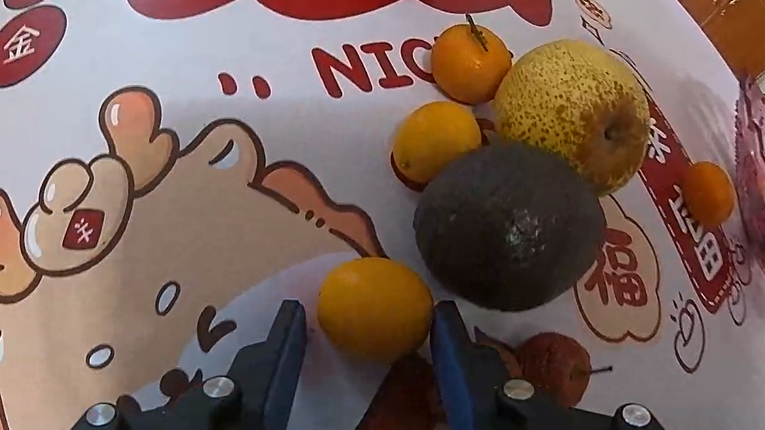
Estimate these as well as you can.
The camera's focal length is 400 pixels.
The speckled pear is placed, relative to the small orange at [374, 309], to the right in this shot.
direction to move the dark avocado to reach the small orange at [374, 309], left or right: left
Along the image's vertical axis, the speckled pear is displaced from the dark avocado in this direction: up.
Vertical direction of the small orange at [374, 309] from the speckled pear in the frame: down
